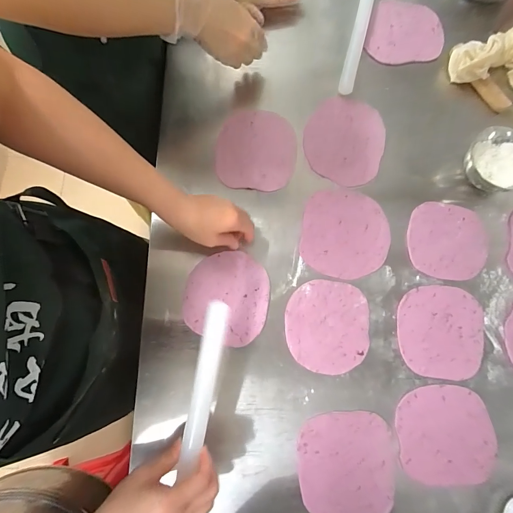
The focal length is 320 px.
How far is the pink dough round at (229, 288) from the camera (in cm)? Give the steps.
Edge pixels: (228, 251), (229, 346)
Actual size ~ 14.9 cm
Apparent size = sqrt((229 - 228)**2 + (346 - 251)**2) = 95 px
Depth = focal length * actual size / apparent size = 320 * 14.9 / 95 = 50.2 cm
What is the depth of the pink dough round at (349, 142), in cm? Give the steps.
Edge pixels: (343, 97), (343, 186)
Actual size ~ 15.7 cm
Apparent size = 186 - 97 = 89 px
Depth = focal length * actual size / apparent size = 320 * 15.7 / 89 = 56.4 cm
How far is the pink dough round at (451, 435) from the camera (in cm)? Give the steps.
Edge pixels: (397, 435), (496, 435)
Actual size ~ 14.4 cm
Apparent size = 496 - 397 = 99 px
Depth = focal length * actual size / apparent size = 320 * 14.4 / 99 = 46.5 cm
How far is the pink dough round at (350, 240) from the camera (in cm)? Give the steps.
Edge pixels: (300, 236), (390, 235)
Actual size ~ 14.8 cm
Apparent size = sqrt((390 - 300)**2 + (236 - 235)**2) = 90 px
Depth = focal length * actual size / apparent size = 320 * 14.8 / 90 = 52.6 cm
